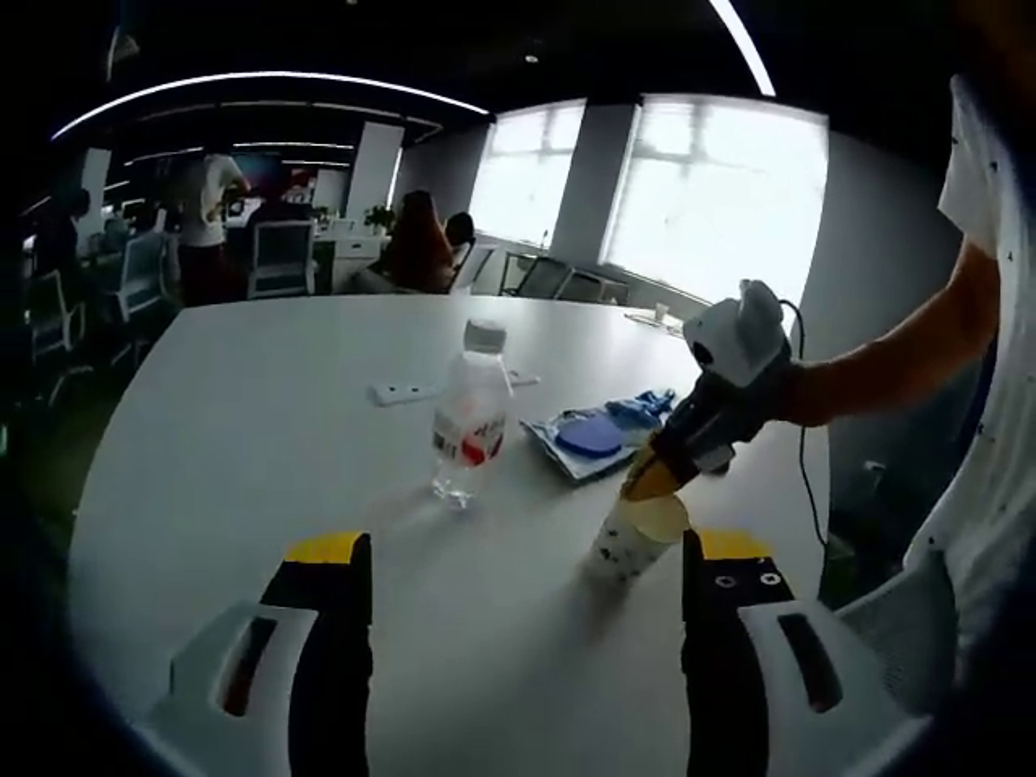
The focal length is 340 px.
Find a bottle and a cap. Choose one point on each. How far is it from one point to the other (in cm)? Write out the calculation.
Bottle: at (473, 408), depth ~ 25.9 cm
Cap: at (483, 335), depth ~ 24.8 cm
Gap across the image ~ 5.5 cm
Depth gap = 25.9 - 24.8 = 1.1 cm
Total distance = sqrt(gap across the image**2 + depth gap**2) = sqrt(5.5**2 + 1.1**2) = 5.6 cm
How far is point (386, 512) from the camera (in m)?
0.280
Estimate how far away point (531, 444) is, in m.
0.439
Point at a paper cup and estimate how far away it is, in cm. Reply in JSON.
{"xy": [638, 533], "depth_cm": 22.6}
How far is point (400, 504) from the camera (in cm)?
29.4
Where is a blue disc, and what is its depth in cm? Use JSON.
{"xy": [594, 437], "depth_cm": 46.5}
